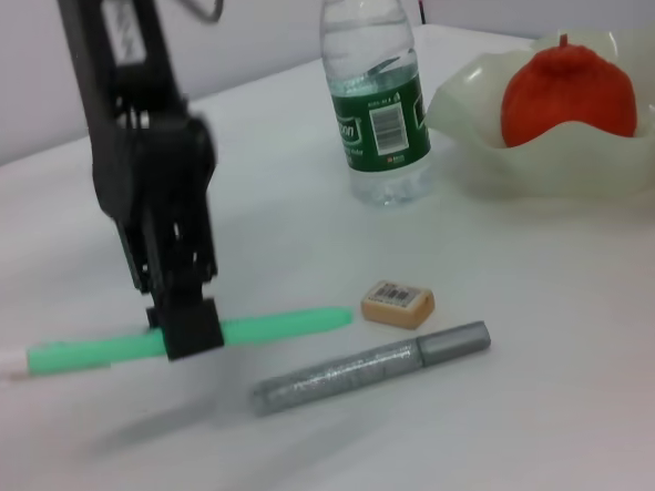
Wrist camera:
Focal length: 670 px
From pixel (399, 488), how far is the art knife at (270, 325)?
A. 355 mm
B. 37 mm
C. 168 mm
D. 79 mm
D.
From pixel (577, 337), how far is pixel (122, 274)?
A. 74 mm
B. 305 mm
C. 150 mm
B.
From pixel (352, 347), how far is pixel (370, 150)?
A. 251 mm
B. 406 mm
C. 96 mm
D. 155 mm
D.
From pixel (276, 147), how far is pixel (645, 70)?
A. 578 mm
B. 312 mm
B.
